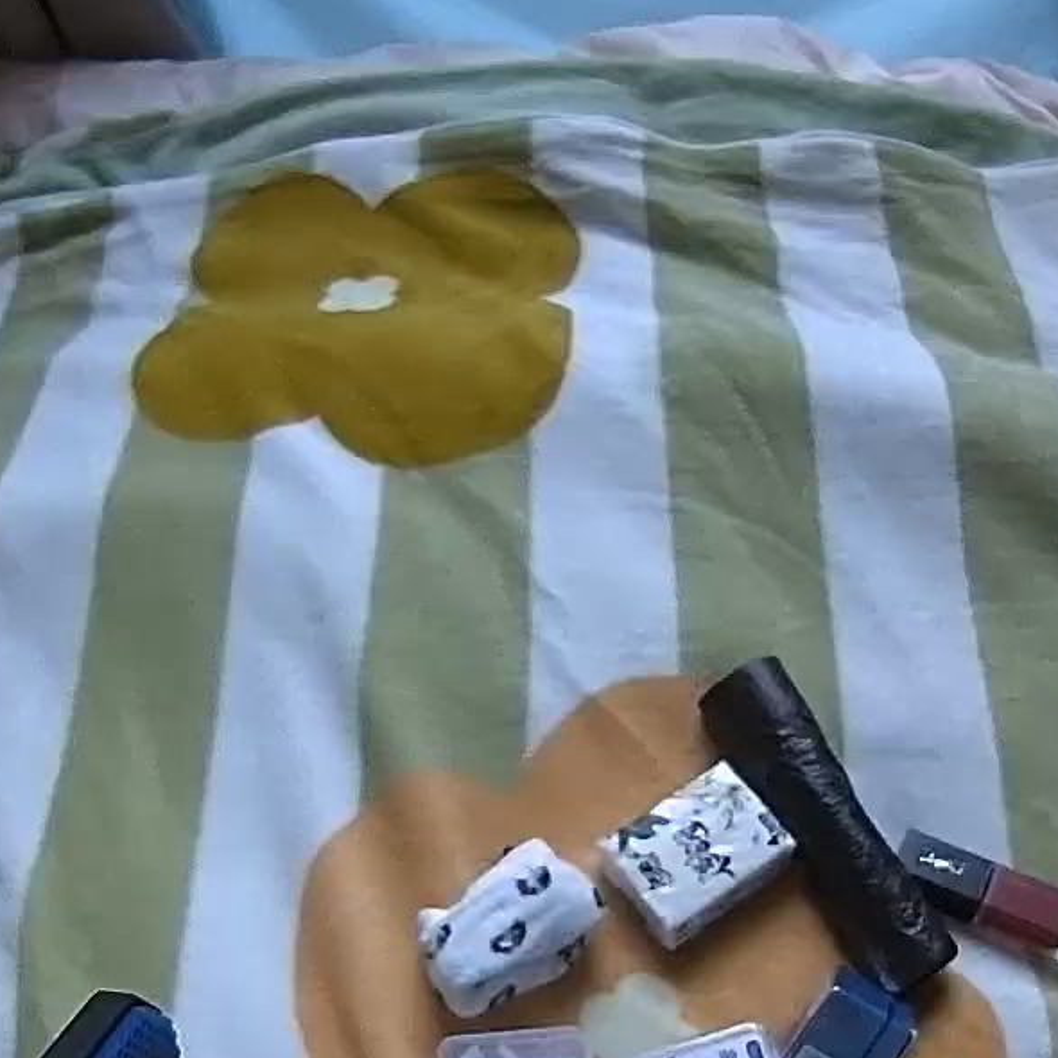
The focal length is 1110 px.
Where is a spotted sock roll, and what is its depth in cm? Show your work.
Position in the image: (510, 944)
Edge pixels: (434, 987), (587, 875)
Span in the image = √((587 - 434)² + (987 - 875)²) = 190 px
True span ≈ 7.0 cm
Distance from the camera = focal length × true span / span in the image = 1110 × 7.0 / 190 = 40.9 cm
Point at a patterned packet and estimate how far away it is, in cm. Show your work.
Position in the image: (698, 854)
Edge pixels: (629, 903), (764, 806)
Span in the image = √((764 - 629)² + (903 - 806)²) = 166 px
True span ≈ 6.6 cm
Distance from the camera = focal length × true span / span in the image = 1110 × 6.6 / 166 = 44.1 cm
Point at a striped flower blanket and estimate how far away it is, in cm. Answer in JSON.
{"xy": [219, 746], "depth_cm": 44.8}
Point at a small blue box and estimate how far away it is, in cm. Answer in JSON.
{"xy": [850, 1042], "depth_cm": 36.9}
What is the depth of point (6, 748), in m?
0.44
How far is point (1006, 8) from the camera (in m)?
0.92
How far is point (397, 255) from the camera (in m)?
0.61
